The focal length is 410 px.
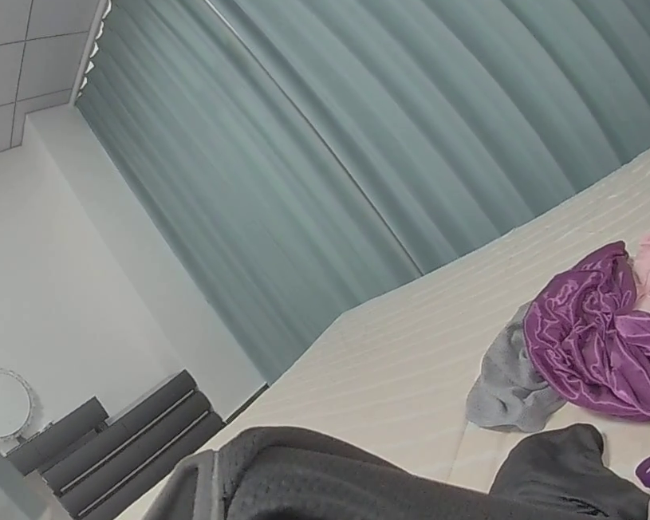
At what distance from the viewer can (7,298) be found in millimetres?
2392

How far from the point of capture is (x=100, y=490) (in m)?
2.071

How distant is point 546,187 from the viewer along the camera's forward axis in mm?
1587

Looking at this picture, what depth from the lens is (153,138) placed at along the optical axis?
2.627 meters

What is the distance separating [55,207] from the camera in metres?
2.854

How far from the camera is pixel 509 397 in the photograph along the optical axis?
0.547 metres

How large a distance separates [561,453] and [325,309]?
2.082 metres

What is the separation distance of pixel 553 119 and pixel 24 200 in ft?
11.447

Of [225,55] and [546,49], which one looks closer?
[546,49]

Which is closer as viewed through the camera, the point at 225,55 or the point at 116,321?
the point at 225,55

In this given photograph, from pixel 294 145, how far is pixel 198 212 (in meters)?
0.979

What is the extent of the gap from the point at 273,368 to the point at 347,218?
141.9 cm

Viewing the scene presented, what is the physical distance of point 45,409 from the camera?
2302 millimetres

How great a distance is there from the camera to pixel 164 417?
8.378ft

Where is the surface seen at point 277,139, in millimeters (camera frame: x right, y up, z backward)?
(-238, 635, -2127)

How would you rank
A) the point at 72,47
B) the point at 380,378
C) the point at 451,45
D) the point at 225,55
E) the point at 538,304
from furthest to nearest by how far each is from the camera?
the point at 72,47 → the point at 225,55 → the point at 451,45 → the point at 380,378 → the point at 538,304

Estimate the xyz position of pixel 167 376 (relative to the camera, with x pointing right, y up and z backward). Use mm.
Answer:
(-1178, -914, -2949)

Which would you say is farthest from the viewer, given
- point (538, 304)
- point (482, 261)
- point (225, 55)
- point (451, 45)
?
point (225, 55)

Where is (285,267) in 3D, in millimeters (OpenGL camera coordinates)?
(-238, -48, -2520)

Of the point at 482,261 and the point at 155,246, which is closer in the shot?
the point at 482,261

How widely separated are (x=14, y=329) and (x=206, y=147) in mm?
1883

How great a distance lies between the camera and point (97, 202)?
2769 millimetres

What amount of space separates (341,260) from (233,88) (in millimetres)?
1108
